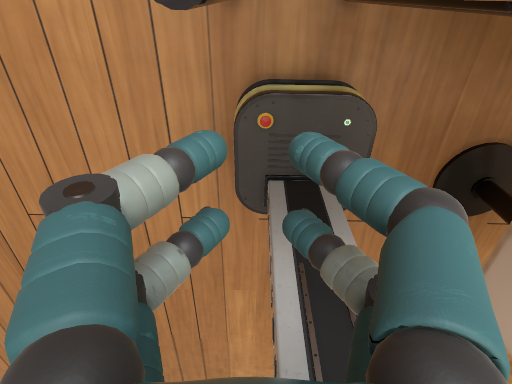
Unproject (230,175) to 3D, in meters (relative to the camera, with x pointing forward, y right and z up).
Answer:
(1.275, -0.109, 0.070)

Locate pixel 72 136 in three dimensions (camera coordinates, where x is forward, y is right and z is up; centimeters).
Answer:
(118.2, -72.6, 22.0)

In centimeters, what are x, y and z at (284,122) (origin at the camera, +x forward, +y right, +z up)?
(88.8, 8.5, 20.7)

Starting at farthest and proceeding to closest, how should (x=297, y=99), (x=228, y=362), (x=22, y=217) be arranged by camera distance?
(x=228, y=362) > (x=22, y=217) > (x=297, y=99)

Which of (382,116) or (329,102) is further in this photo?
(382,116)

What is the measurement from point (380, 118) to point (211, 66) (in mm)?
652

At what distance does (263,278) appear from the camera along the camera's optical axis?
1.64m

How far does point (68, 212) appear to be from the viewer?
6.6cm

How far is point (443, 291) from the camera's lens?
4.9 cm

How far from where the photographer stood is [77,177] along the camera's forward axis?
0.08 m

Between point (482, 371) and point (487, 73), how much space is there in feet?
4.39

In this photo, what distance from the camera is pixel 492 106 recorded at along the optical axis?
3.616 feet

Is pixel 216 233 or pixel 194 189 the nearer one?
pixel 216 233

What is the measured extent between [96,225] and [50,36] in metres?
1.24

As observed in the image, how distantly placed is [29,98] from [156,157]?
1333mm

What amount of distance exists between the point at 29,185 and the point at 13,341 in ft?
5.22

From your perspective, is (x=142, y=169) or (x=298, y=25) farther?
(x=298, y=25)

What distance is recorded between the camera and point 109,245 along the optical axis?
6.1 cm

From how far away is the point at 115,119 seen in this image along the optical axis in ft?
3.75

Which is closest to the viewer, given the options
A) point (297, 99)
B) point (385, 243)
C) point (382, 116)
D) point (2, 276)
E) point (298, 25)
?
point (385, 243)

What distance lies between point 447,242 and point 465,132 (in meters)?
1.37

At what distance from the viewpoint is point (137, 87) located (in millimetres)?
1075

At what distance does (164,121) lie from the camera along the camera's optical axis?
1144 mm
